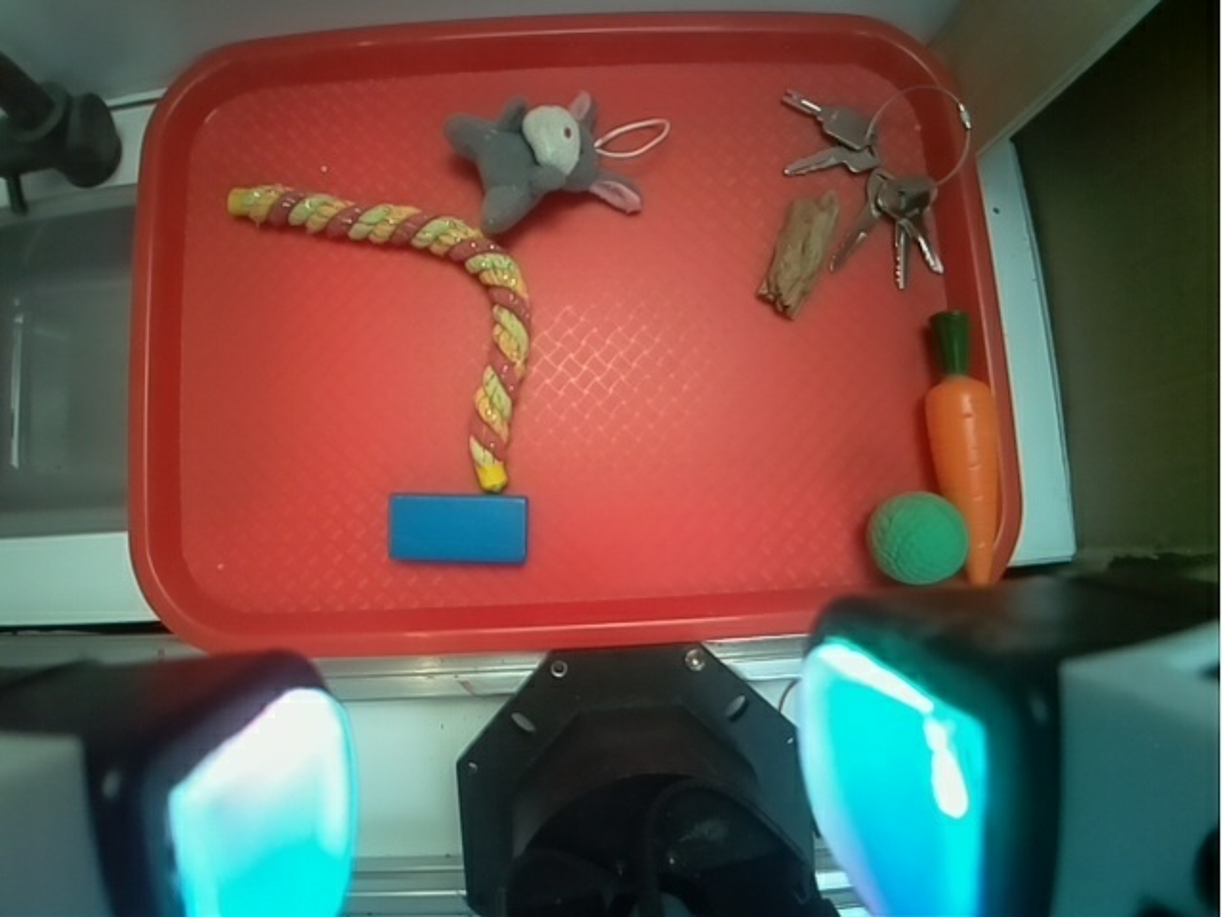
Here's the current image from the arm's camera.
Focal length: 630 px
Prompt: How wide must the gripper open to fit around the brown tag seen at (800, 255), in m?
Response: 0.023 m

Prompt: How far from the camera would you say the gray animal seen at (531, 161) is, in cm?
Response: 28.6 cm

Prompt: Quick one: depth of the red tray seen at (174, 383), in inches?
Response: 11.7 in

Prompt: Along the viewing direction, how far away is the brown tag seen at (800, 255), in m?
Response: 0.289 m

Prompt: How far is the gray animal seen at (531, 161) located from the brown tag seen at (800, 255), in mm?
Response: 132 mm

